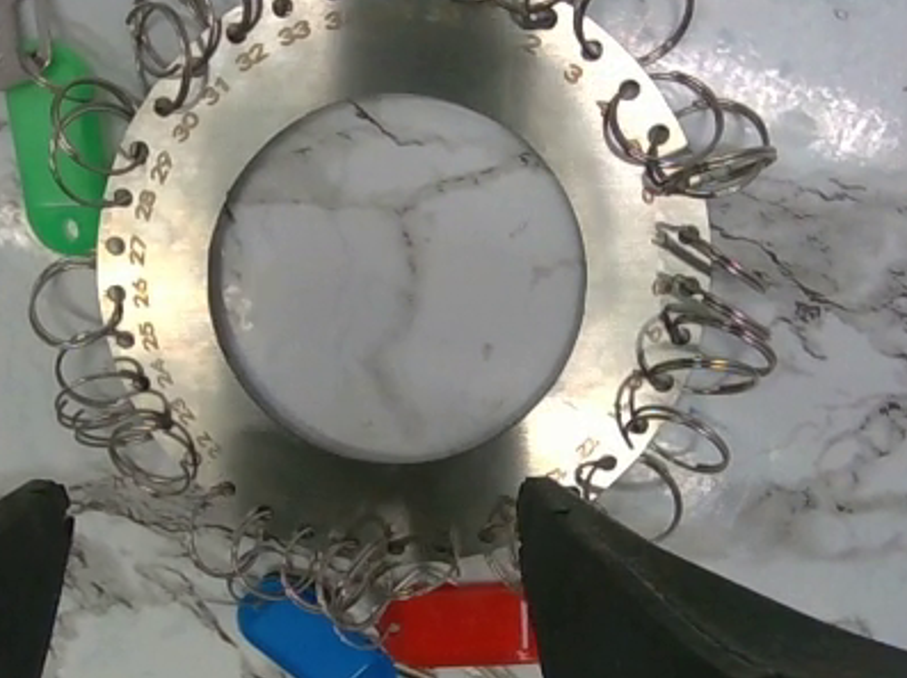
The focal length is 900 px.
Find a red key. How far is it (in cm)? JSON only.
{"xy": [478, 622], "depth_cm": 22.7}
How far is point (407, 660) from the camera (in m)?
0.234
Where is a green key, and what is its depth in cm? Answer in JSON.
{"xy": [67, 227], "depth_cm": 21.6}
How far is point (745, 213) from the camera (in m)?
0.195
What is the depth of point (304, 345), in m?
0.218
